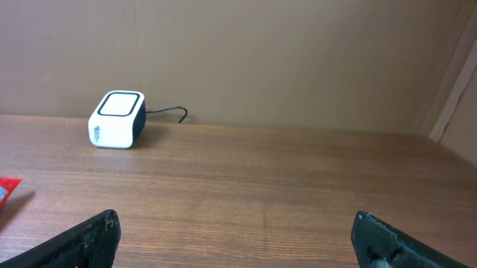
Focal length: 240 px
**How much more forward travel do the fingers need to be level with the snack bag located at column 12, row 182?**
The forward offset of the snack bag located at column 12, row 182 from the gripper's fingertips along the approach axis is 210 millimeters.

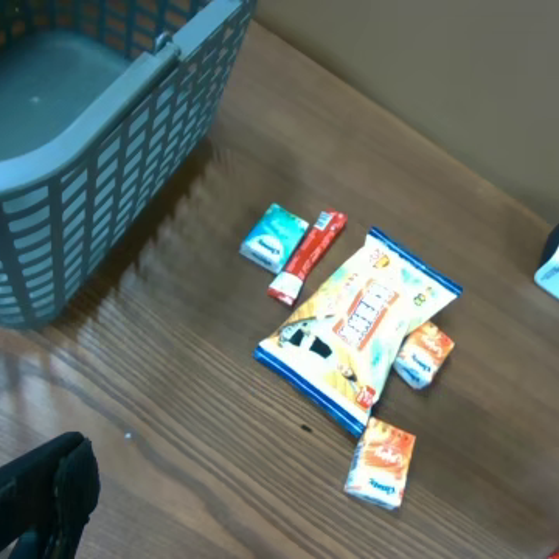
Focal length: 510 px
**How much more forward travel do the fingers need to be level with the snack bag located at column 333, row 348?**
The forward offset of the snack bag located at column 333, row 348 from the gripper's fingertips along the approach axis is 380 millimeters.

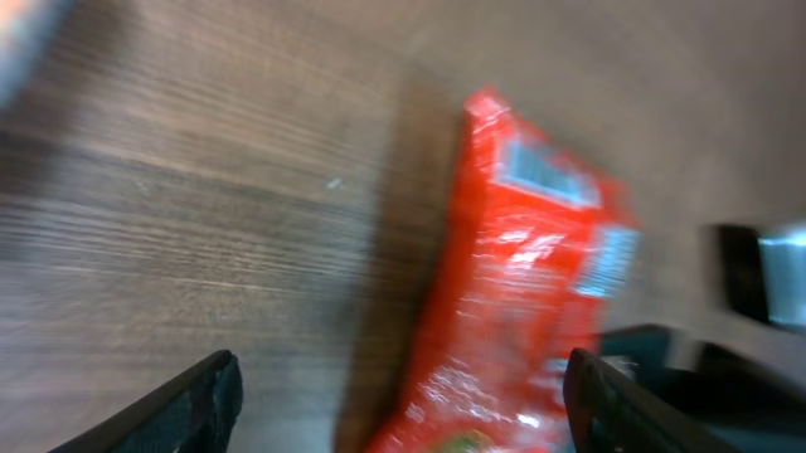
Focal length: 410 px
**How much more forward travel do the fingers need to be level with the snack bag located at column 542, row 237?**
The forward offset of the snack bag located at column 542, row 237 from the gripper's fingertips along the approach axis is 54 millimeters.

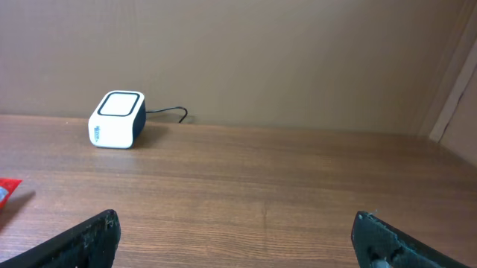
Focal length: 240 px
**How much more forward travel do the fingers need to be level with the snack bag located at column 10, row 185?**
The forward offset of the snack bag located at column 10, row 185 from the gripper's fingertips along the approach axis is 204 millimeters.

